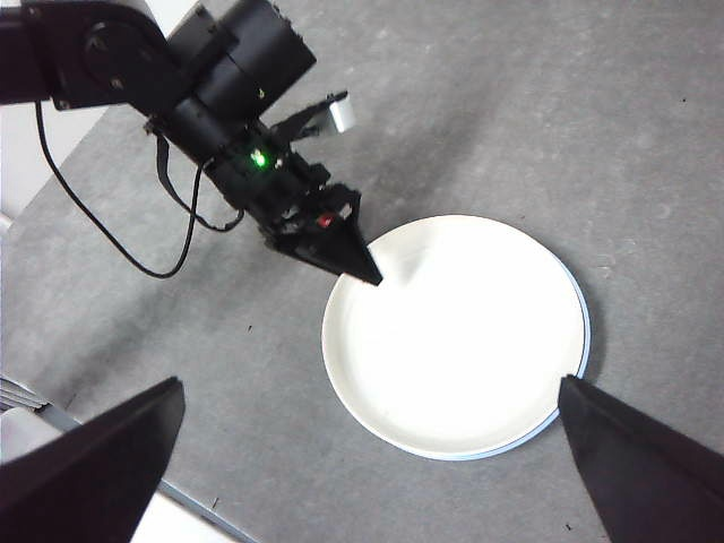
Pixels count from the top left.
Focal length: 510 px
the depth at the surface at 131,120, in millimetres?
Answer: 772 mm
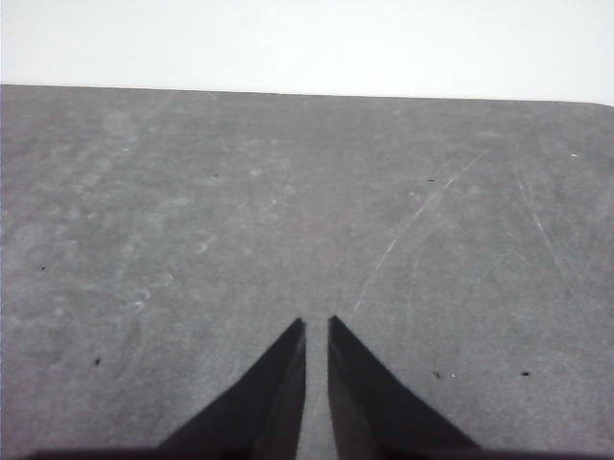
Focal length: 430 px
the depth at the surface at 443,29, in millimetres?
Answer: 640 mm
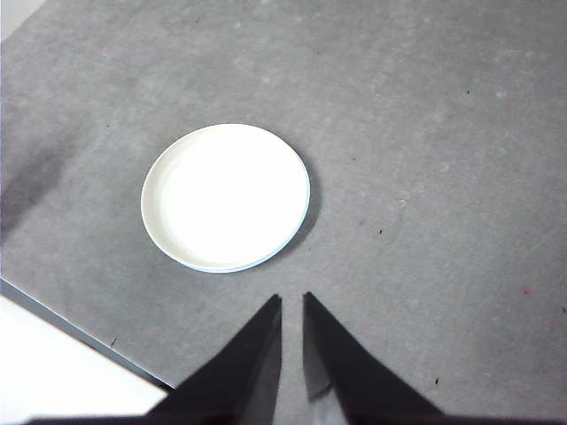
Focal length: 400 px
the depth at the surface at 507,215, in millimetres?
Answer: 457 mm
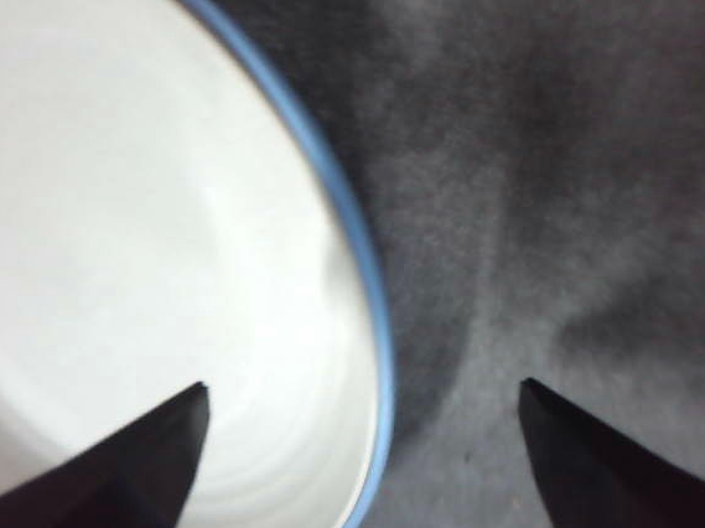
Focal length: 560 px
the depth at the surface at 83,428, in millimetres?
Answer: 211 mm
